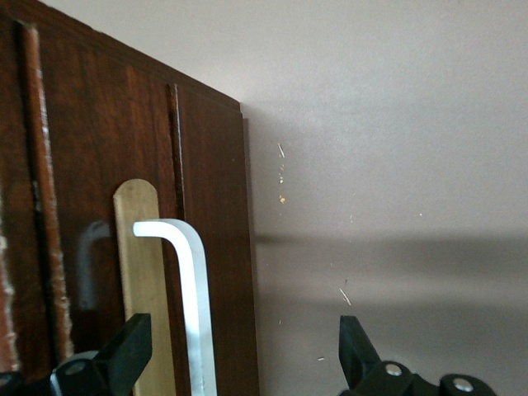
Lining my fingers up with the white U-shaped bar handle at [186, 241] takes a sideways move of 2.6 cm to the left.
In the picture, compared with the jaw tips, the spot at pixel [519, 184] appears higher.
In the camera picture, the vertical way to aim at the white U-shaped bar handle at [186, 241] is up.
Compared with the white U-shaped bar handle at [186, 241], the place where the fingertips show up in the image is lower.
